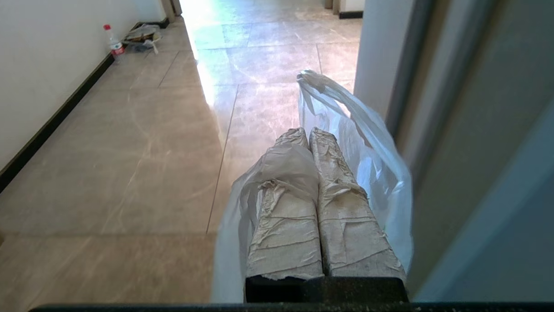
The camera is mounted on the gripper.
1. what's the real distance pixel (x=164, y=6) to pixel (x=49, y=137)
Give it in centimeters. Number only.
124.0
2. What's the distance to pixel (x=39, y=267) from the camera position? Give it in centimeters. Number only.
83.1
3. how far behind pixel (x=95, y=289), depth-wise, is pixel (x=49, y=137)? Give it in centimeters. Number only.
47.3
4. If you measured from the camera, would pixel (x=475, y=255) or pixel (x=221, y=30) be closer?
pixel (x=475, y=255)
5. Need depth of pixel (x=164, y=6) from the camera. Give it in centimeters. Number only.
202.1
6. What depth would a depth sensor at the camera report for pixel (x=259, y=141)? Give it in centimeters. Number only.
114.6
